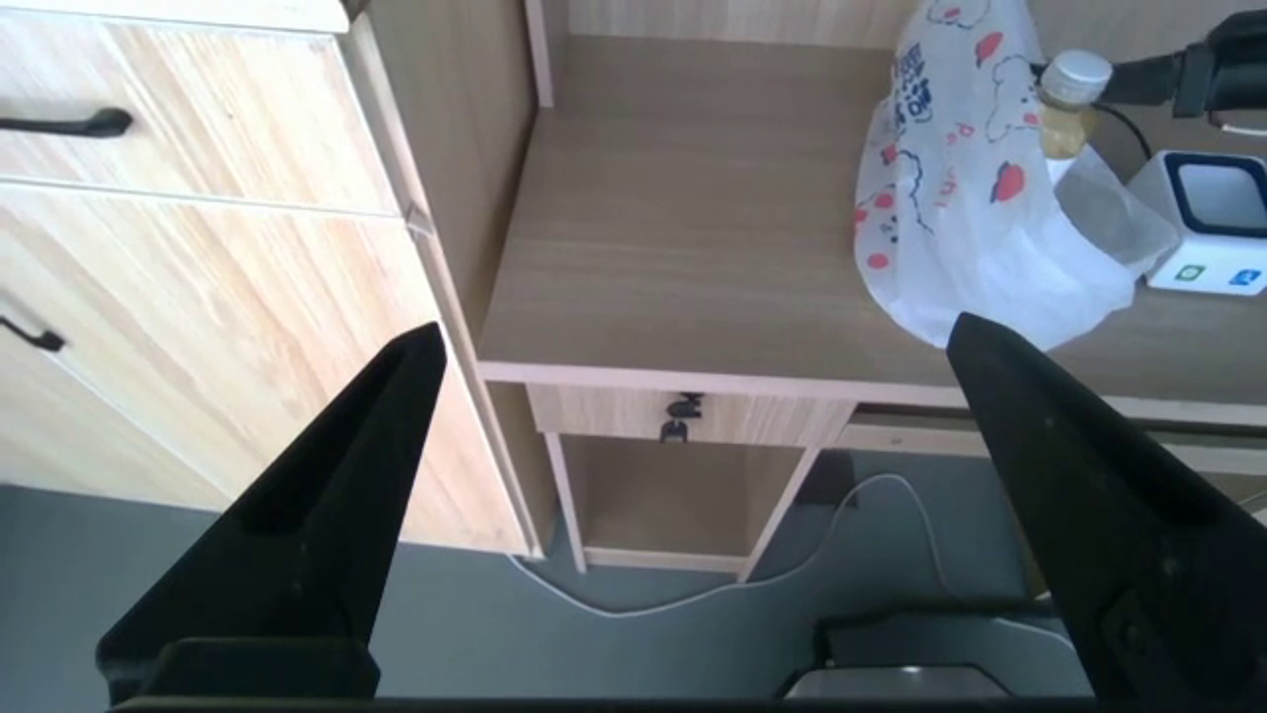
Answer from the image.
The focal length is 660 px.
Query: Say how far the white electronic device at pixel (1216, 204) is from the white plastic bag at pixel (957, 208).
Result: 254 mm
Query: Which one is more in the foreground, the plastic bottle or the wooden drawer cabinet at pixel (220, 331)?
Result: the plastic bottle
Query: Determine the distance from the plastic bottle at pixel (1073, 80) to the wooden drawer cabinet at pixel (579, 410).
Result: 453 mm
